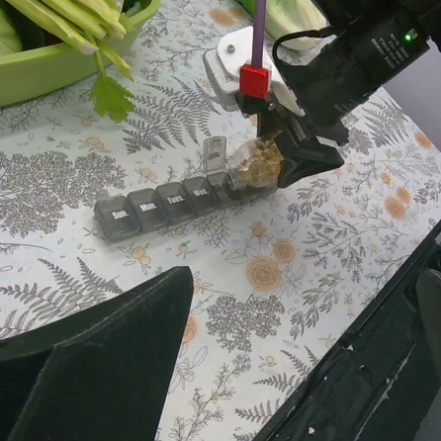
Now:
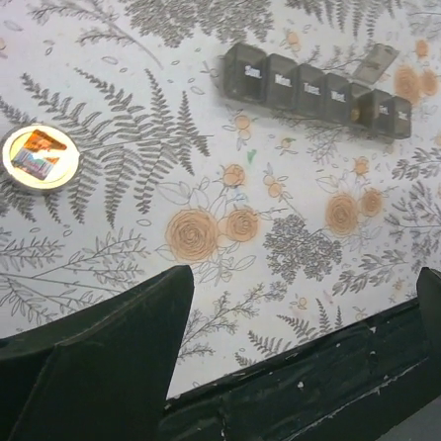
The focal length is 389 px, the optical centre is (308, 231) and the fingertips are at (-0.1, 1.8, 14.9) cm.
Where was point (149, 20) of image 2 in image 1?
[24, 224]
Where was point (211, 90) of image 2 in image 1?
[99, 244]
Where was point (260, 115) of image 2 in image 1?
[150, 239]
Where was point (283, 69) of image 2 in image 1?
[144, 199]
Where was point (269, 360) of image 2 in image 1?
[269, 424]
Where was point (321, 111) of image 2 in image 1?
[193, 209]
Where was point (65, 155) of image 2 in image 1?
out of view
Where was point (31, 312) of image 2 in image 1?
out of view
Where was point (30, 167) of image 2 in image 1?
out of view
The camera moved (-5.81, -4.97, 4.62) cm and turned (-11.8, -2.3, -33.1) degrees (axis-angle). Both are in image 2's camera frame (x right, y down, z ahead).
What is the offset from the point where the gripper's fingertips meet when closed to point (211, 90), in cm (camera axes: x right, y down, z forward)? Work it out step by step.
Match in image 1: (99, 244)
Lens distortion: small
Corrected for the turn = (99, 244) rotated by (11.8, 2.3, 33.1) degrees = (159, 52)
Shift in x = 159 - 211 = -52 px
Pixels from centre = 159 - 308 = -149 px
Depth = (focal length * move right - pixels from centre * move ahead) / shift = (389 * (-5.81) - (-149) * 4.62) / (-52) = (-2260.09 - (-688.38)) / (-52) = -1571.71 / (-52) = 30.2 cm
Right of the camera = (x - centre x) * depth / focal length = (211 - 308) * 30.2 / 389 = -7.5 cm
Down from the camera = (y - centre y) * depth / focal length = (90 - 231) * 30.2 / 389 = -10.9 cm
Offset = (right, down, depth) - fingertips = (-7.5, -10.9, 30.2) - (-0.1, 1.8, 14.9) = (-7.4, -12.7, 15.3) cm
Between the fingers? no
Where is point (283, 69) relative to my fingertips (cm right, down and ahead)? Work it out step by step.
Match in image 1: (144, 199)
Lens distortion: small
Corrected for the turn = (144, 199) rotated by (11.8, 2.3, 33.1) degrees = (221, 35)
Shift in x = 221 - 283 = -62 px
Pixels from centre = 221 - 308 = -87 px
Depth = (focal length * move right - pixels from centre * move ahead) / shift = (389 * (-5.81) - (-87) * 4.62) / (-62) = (-2260.09 - (-401.94)) / (-62) = -1858.15 / (-62) = 30.0 cm
Right of the camera = (x - centre x) * depth / focal length = (283 - 308) * 30.0 / 389 = -1.9 cm
Down from the camera = (y - centre y) * depth / focal length = (69 - 231) * 30.0 / 389 = -12.5 cm
Offset = (right, down, depth) - fingertips = (-1.9, -12.5, 30.0) - (-0.1, 1.8, 14.9) = (-1.8, -14.3, 15.1) cm
Between the fingers? no
